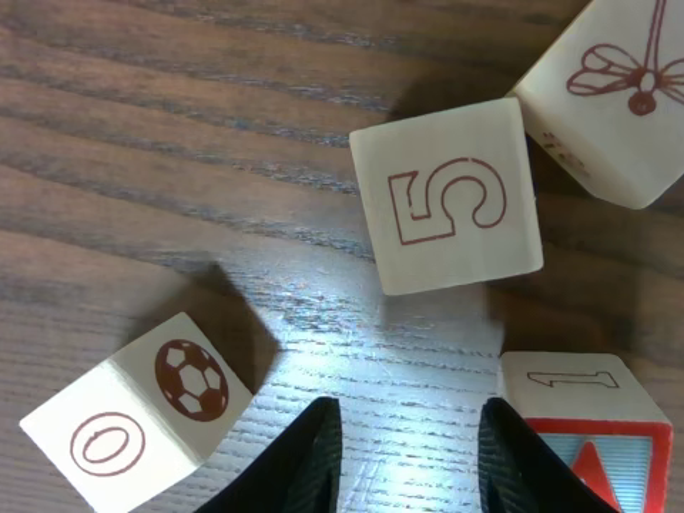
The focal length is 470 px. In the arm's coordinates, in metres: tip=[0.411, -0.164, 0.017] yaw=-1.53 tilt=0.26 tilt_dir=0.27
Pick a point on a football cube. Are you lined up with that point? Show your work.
Football cube: at (138, 413)
Going straight down, the gripper lands at: (407, 368)
Error right in the image ≈ -0.053 m
Error up in the image ≈ 0.001 m
Image right, in the arm's axes = (cos(yaw), sin(yaw)) = (cos(-1.53), sin(-1.53)) = (0.041, -0.999)
Image up, in the arm's axes = (-sin(yaw), cos(yaw)) = (0.999, 0.041)
Move = error right * image right + error up * image up = -0.053 * (0.041, -0.999) + 0.001 * (0.999, 0.041) = (-0.001, 0.053) m
New position = tip + move = (0.411, -0.164) + (-0.001, 0.053) = (0.410, -0.111) m
Length of the move = sqrt((-0.001)^2 + 0.053^2) = 0.053 m
Lined up (within 0.02 m)? 0.053 >= 0.02, so no
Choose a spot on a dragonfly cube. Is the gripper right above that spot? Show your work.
Dragonfly cube: at (647, 87)
Going straight down, the gripper lands at: (407, 368)
Error right in the image ≈ 0.040 m
Error up in the image ≈ 0.064 m
Image right, in the arm's axes = (cos(yaw), sin(yaw)) = (cos(-1.53), sin(-1.53)) = (0.041, -0.999)
Image up, in the arm's axes = (-sin(yaw), cos(yaw)) = (0.999, 0.041)
Move = error right * image right + error up * image up = 0.040 * (0.041, -0.999) + 0.064 * (0.999, 0.041) = (0.066, -0.037) m
New position = tip + move = (0.411, -0.164) + (0.066, -0.037) = (0.477, -0.201) m
Length of the move = sqrt(0.066^2 + (-0.037)^2) = 0.076 m
Lined up (within 0.02 m)? 0.076 >= 0.02, so no
